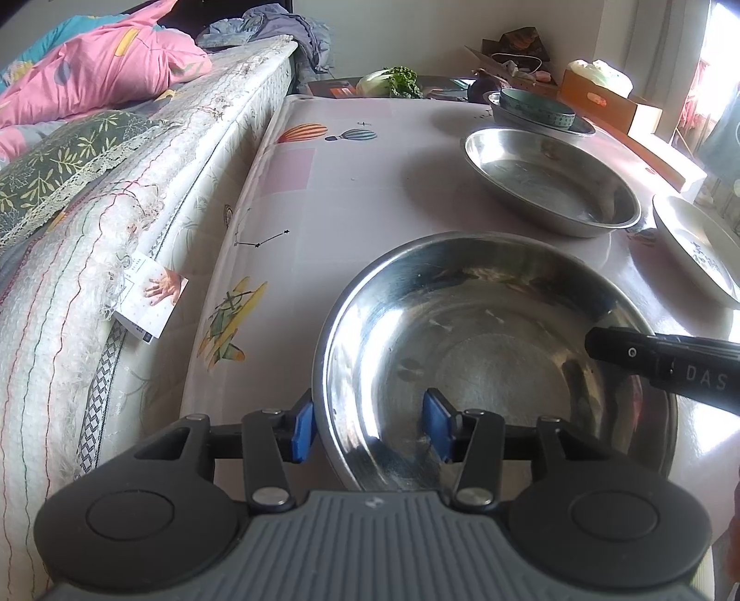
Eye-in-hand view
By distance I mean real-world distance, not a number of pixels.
The straight-line distance between the point at column 234, row 407 and the point at column 351, row 351 is 7.5 centimeters.
The z-distance from the camera to the point at column 234, row 407 is 17.3 centimeters.
As the crow flies, the point at column 261, row 315 to the point at column 391, row 130 is 31.4 centimeters.
From where the picture was taken, the point at column 240, row 302 is about 21.9 centimeters away.
